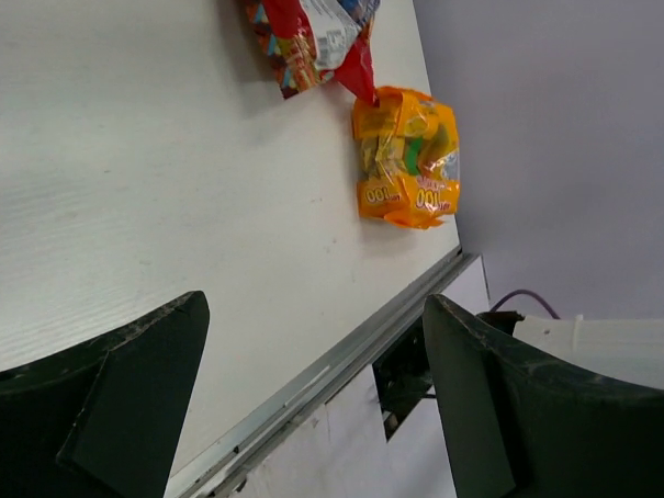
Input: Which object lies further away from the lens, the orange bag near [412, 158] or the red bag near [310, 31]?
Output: the orange bag
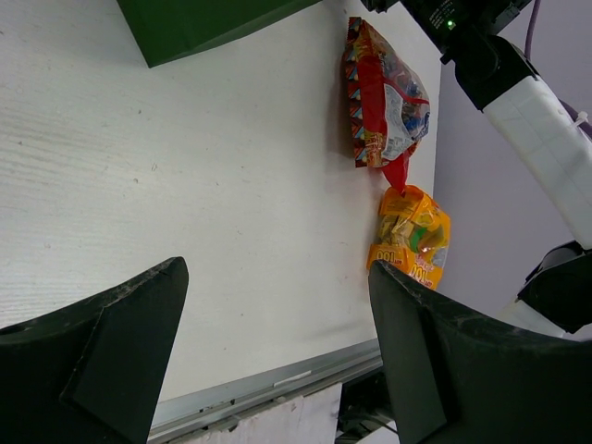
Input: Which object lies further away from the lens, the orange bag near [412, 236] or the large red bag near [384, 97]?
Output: the orange bag
